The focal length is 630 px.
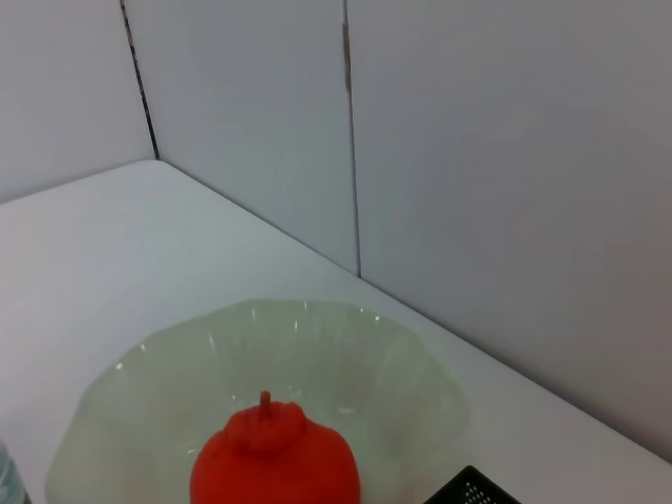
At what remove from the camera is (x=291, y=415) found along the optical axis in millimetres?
318

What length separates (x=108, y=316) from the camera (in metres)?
0.527

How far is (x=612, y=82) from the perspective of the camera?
12.02 inches

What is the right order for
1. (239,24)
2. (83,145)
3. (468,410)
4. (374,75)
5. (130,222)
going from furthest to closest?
(83,145) → (130,222) → (239,24) → (374,75) → (468,410)

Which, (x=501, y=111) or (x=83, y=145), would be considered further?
(x=83, y=145)

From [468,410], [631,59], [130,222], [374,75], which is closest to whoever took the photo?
[631,59]

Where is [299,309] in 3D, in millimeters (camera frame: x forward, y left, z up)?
(430, 29, -38)

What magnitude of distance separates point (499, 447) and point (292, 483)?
0.140 m

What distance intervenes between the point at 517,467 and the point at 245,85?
1.285 feet

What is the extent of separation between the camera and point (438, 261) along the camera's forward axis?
458 millimetres

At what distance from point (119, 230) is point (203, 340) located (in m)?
0.289

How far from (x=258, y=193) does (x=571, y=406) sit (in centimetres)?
36.2

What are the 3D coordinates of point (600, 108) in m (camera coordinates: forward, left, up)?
(0.316, -0.126, 0.071)

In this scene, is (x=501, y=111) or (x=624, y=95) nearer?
(x=624, y=95)

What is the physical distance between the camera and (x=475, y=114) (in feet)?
1.240

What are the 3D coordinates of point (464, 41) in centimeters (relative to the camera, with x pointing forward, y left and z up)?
(36.4, -6.9, 12.1)

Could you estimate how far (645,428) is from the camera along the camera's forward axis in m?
0.375

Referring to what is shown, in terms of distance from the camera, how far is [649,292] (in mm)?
334

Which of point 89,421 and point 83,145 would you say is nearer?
point 89,421

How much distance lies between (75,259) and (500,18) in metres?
0.451

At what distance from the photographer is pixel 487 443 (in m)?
0.388

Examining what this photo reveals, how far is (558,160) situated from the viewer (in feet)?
1.134

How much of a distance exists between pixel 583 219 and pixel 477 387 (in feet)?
0.461
